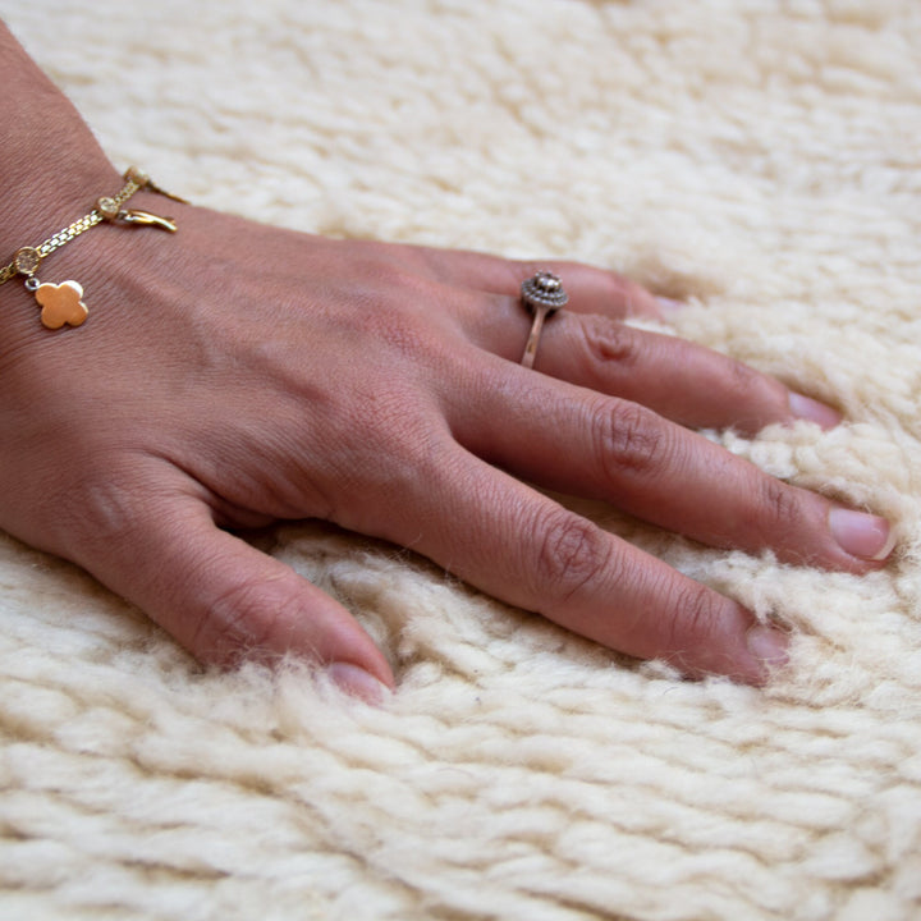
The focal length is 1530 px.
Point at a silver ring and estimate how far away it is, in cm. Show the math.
Pixel: (541, 307)
Endpoints: (527, 367), (549, 273)
Size in the image = √((549 - 527)² + (367 - 273)²) = 97 px
True size ≈ 1.9 cm
Distance = focal length · true size / size in the image = 1530 · 1.9 / 97 = 30.0 cm
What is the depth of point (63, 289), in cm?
27.2
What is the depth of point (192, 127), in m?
0.35
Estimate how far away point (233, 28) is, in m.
0.38
